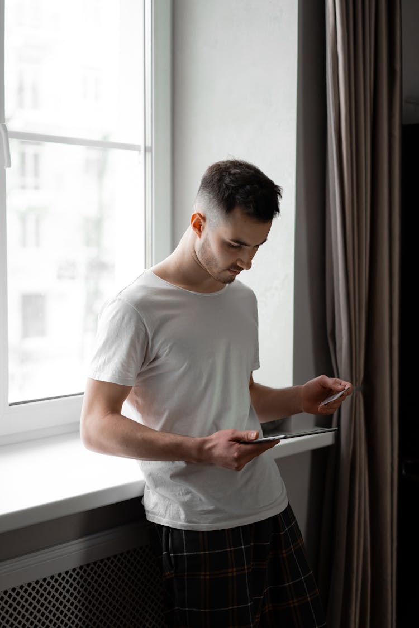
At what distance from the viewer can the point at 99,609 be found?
142 cm

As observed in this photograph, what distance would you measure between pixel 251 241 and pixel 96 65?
2.84 feet

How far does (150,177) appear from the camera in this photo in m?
1.92

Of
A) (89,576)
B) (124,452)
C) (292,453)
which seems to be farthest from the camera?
(292,453)

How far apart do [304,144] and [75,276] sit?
71cm

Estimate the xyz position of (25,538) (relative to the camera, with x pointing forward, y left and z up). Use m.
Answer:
(1.33, 0.37, -0.46)

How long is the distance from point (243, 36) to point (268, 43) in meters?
0.09

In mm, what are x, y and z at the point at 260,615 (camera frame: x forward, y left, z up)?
(1374, -107, -636)

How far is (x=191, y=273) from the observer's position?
1328mm

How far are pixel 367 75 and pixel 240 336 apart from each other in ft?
2.73

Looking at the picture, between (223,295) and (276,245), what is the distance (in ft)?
1.33

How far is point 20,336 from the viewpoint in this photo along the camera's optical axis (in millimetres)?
1704

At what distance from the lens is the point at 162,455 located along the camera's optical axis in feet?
3.91

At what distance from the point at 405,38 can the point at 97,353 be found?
1644mm

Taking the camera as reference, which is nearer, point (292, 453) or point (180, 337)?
point (180, 337)

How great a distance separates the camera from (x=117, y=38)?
185 centimetres

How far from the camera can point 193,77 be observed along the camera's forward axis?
189cm

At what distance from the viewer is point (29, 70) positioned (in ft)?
5.46

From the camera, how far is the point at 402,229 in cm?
205

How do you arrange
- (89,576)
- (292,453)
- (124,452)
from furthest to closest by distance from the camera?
(292,453), (89,576), (124,452)

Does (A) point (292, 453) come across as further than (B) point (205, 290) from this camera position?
Yes

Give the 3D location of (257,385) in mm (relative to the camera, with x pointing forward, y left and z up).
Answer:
(1538, -113, -169)
